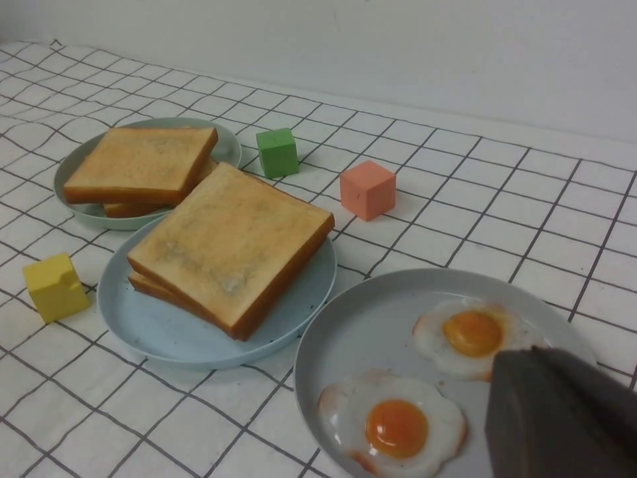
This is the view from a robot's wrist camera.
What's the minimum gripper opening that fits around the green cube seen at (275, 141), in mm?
36 mm
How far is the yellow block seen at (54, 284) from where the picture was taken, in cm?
45.8 cm
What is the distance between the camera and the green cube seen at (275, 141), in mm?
590 mm
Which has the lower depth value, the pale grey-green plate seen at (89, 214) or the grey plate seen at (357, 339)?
The grey plate
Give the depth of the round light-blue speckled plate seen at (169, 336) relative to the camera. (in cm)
44.9 cm
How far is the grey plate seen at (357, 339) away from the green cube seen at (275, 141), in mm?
244 mm
